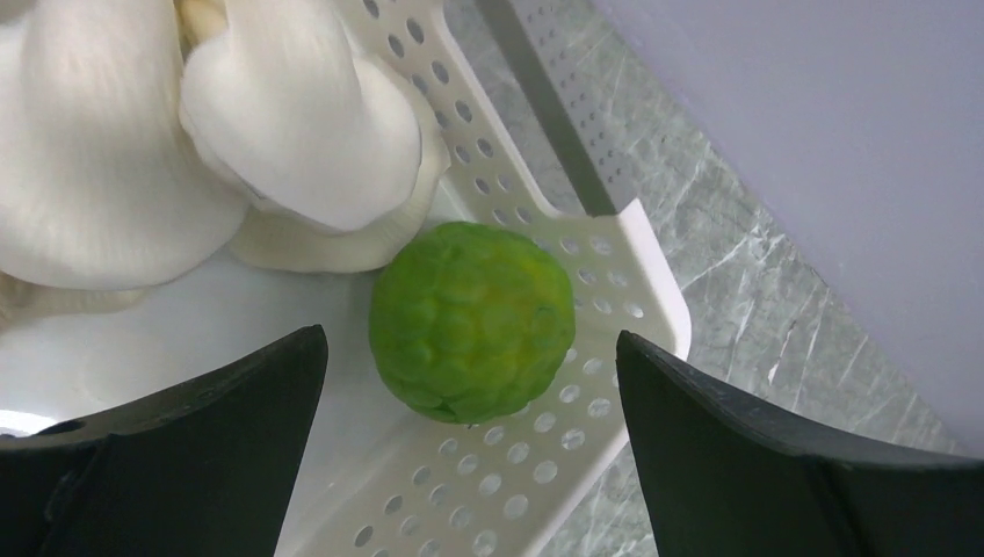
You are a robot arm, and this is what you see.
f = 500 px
Prompt: Which of the white basket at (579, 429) or the bumpy green fruit is nearest the gripper's fingertips?
Response: The bumpy green fruit

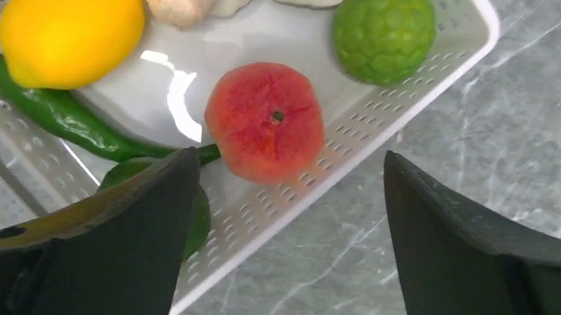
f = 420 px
Prompt: Which of the green fruit at (383, 34) or the long dark green vegetable is nearest the gripper's fingertips?
Response: The green fruit

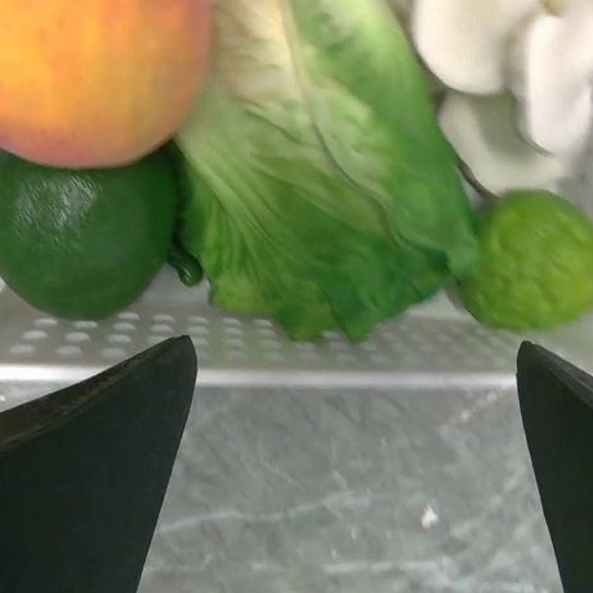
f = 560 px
Prompt: Which of the dark green lime at (77, 232) or the lettuce leaf is nearest the gripper's fingertips?
Response: The lettuce leaf

